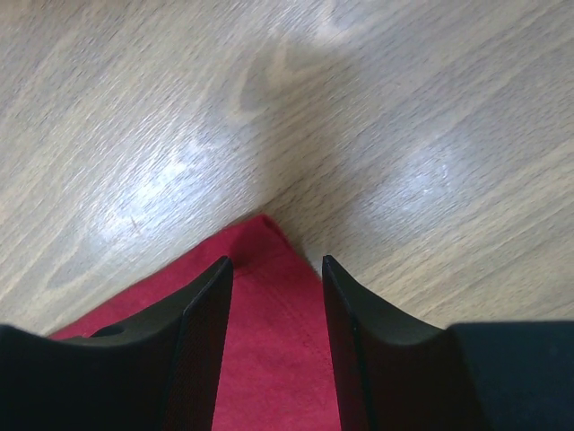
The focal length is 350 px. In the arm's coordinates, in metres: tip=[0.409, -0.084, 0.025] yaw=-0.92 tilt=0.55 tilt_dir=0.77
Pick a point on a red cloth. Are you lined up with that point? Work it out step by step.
Red cloth: at (275, 382)
Where the gripper would land: (276, 256)
Offset right in the image ≈ -0.002 m
Offset up in the image ≈ -0.070 m
Image right, in the arm's axes = (cos(yaw), sin(yaw)) = (cos(-0.92), sin(-0.92)) = (0.606, -0.796)
Image up, in the arm's axes = (-sin(yaw), cos(yaw)) = (0.796, 0.606)
Move = offset right · image right + offset up · image up = -0.002 · (0.606, -0.796) + (-0.070) · (0.796, 0.606) = (-0.057, -0.041) m
Goal = tip + move = (0.409, -0.084) + (-0.057, -0.041) = (0.352, -0.125) m
Length of the move = √((-0.057)² + (-0.041)²) = 0.070 m
Lined up (within 0.02 m)? 0.070 ≥ 0.02, so no
